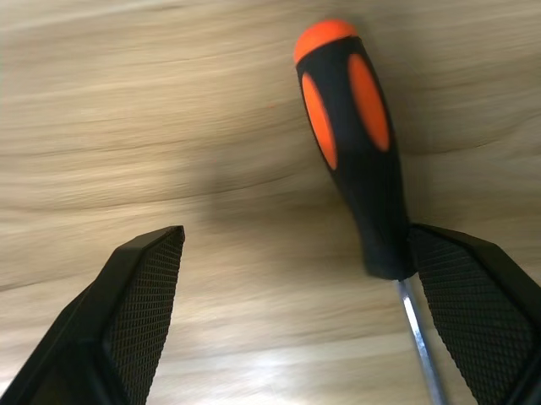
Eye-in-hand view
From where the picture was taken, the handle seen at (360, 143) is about 9.7 centimetres away.
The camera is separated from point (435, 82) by 11.3 centimetres.
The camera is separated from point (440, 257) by 8.3 centimetres.
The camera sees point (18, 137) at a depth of 13.2 centimetres.
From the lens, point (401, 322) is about 11.5 centimetres away.
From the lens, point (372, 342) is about 11.6 centimetres away.
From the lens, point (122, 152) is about 12.6 centimetres away.
